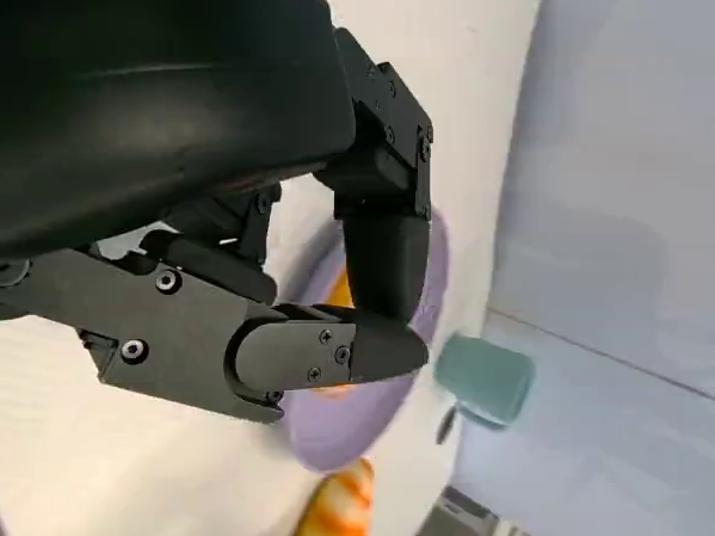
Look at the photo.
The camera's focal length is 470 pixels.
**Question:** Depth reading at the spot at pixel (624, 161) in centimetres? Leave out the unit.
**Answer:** 46.0

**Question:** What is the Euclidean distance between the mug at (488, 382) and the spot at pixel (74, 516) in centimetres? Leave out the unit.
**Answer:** 38.7

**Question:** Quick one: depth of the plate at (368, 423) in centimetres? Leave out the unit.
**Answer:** 37.1

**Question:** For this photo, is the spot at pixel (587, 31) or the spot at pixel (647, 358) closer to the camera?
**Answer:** spot at pixel (587, 31)

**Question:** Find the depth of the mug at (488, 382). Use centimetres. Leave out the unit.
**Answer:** 48.8

